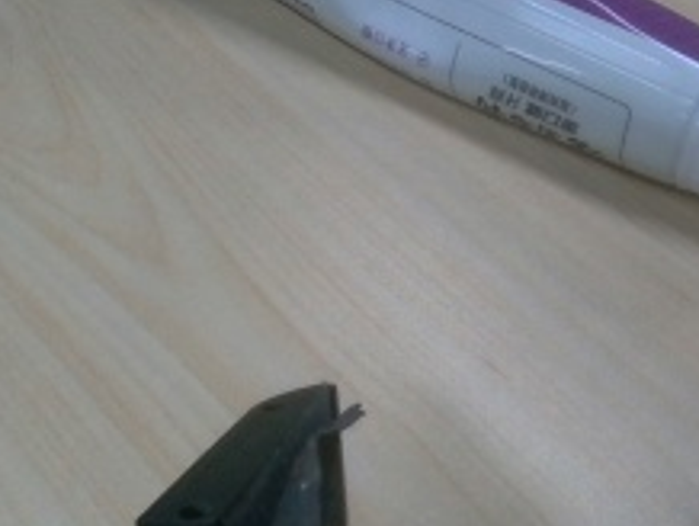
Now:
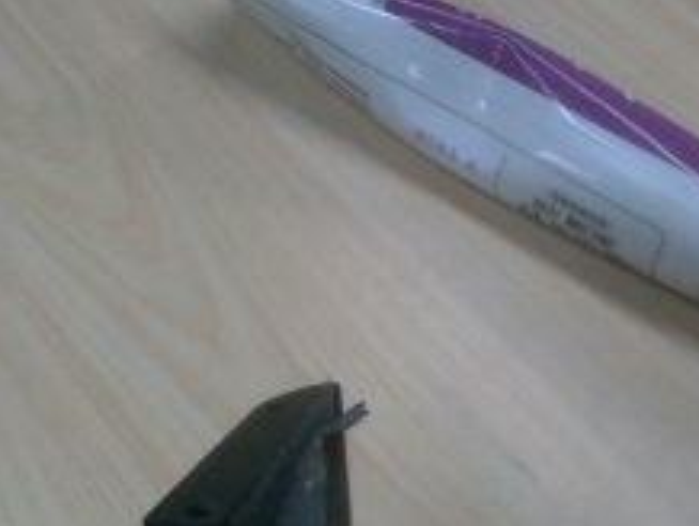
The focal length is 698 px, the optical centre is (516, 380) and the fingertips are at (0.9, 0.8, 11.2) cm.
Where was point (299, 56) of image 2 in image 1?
out of view
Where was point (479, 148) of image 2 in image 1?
[430, 39]
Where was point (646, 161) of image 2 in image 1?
[604, 32]
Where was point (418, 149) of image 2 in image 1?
[365, 49]
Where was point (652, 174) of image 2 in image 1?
[611, 46]
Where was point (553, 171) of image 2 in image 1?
[509, 54]
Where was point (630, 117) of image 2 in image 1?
out of view
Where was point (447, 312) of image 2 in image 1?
[407, 216]
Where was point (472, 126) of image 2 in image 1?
[422, 16]
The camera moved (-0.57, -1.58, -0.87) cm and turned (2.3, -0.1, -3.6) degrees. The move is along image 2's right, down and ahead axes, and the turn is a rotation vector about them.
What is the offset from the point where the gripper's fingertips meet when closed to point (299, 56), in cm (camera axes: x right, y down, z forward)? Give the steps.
Same point in image 1: out of view, so can't triangulate
Estimated depth ≈ 19.2 cm
Right of the camera = (x - centre x) · depth / focal length = (299 - 516) · 19.2 / 698 = -6.0 cm
Down from the camera = (y - centre y) · depth / focal length = (56 - 380) · 19.2 / 698 = -8.9 cm
From the fingertips = (right, down, depth) - fingertips = (-6.0, -8.9, 19.2) - (0.9, 0.8, 11.2) = (-6.9, -9.7, 8.0) cm
Between the fingers? no
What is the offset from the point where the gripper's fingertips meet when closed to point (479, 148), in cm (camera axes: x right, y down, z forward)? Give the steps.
Same point in image 1: (430, 39)
Lens distortion: small
Corrected for the turn = (430, 39) rotated by (-2.3, 0.1, 3.6) degrees = (453, 69)
Parallax in y = 69 - 148 = -79 px
Pixels from centre = 69 - 380 = -311 px
Depth = (focal length · move down - pixels from centre · move ahead) / parallax = (698 · (-1.58) - (-311) · (-0.87)) / (-79) = (-1102.84 - 270.57) / (-79) = -1373.41 / (-79) = 17.4 cm
Right of the camera = (x - centre x) · depth / focal length = (479 - 516) · 17.4 / 698 = -0.9 cm
Down from the camera = (y - centre y) · depth / focal length = (148 - 380) · 17.4 / 698 = -5.8 cm
From the fingertips = (right, down, depth) - fingertips = (-0.9, -5.8, 17.4) - (0.9, 0.8, 11.2) = (-1.8, -6.6, 6.2) cm
Between the fingers? no
